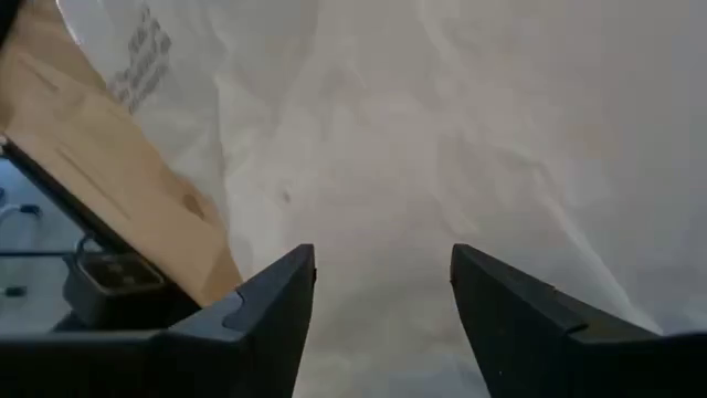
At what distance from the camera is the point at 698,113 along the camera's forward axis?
153 millimetres

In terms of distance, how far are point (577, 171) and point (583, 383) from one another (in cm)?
14.0

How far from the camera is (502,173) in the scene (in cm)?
18.0

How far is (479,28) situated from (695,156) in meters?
0.118

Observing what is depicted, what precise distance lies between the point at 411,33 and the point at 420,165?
0.082m

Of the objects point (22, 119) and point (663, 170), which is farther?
point (22, 119)

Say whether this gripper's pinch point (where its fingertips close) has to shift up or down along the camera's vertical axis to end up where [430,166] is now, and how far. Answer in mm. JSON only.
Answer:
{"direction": "up", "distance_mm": 36}

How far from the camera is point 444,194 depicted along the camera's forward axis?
186 mm

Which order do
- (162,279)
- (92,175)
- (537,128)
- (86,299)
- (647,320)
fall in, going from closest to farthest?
(647,320) → (537,128) → (86,299) → (162,279) → (92,175)

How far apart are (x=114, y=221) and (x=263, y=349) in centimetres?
30.8

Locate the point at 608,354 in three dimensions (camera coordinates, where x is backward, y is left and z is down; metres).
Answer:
(-0.050, -0.036, 0.022)

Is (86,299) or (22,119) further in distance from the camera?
(22,119)

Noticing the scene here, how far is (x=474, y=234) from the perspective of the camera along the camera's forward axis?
17.9 cm

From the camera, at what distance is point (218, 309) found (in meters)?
0.065

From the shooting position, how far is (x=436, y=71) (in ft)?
0.667

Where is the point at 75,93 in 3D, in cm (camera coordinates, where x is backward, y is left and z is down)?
(-36.4, 28.6, -10.8)

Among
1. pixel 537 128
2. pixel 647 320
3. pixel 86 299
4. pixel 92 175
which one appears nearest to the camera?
pixel 647 320

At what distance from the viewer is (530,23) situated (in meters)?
0.188

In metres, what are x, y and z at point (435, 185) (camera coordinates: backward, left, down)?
(-0.188, -0.043, -0.007)

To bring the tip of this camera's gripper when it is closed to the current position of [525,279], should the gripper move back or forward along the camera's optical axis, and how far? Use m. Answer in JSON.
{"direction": "back", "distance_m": 0.030}

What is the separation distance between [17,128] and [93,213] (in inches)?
7.75

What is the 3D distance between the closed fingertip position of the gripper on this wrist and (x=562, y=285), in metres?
0.101

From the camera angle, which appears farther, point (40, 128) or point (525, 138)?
point (40, 128)

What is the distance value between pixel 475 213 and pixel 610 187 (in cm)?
6.0

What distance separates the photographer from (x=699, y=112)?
0.153m

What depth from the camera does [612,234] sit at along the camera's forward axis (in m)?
0.159

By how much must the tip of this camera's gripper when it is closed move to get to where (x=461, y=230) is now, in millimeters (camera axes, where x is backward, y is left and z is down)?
(-72, -44, -2)
